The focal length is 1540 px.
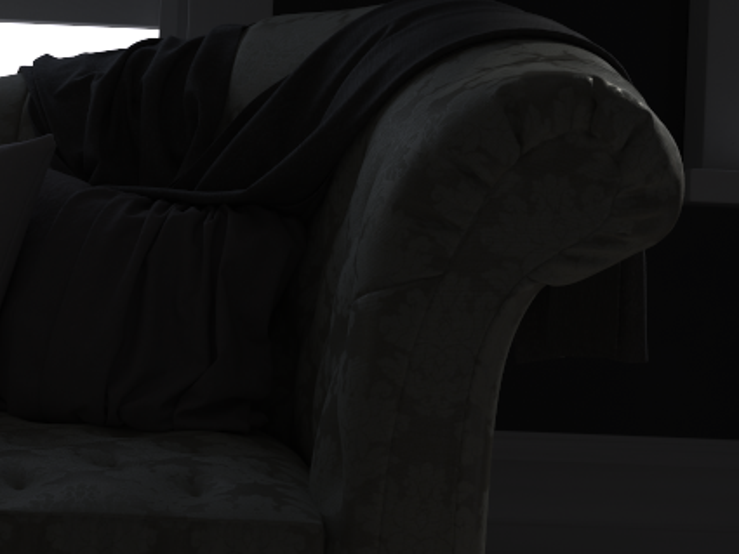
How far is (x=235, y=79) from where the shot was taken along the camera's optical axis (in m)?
2.56

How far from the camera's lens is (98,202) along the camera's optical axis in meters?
2.39

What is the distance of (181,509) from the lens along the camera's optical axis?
5.79 feet

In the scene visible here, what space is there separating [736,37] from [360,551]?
77.6 inches

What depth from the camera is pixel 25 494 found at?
1.77 meters

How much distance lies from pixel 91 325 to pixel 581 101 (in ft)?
2.85

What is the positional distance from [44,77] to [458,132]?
1.18 m

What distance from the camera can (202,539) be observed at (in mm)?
1742

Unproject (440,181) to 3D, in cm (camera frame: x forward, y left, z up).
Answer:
(176, -8, 11)

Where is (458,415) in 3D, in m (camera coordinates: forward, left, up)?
(1.75, -0.10, -0.16)

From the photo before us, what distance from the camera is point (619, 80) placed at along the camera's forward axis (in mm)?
1954

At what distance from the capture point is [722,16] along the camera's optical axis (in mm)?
3356

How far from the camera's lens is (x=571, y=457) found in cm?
347

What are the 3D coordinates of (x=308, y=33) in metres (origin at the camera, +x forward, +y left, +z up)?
(2.52, 0.10, 0.40)

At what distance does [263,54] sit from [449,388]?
0.97 meters

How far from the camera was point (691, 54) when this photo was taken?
3461mm
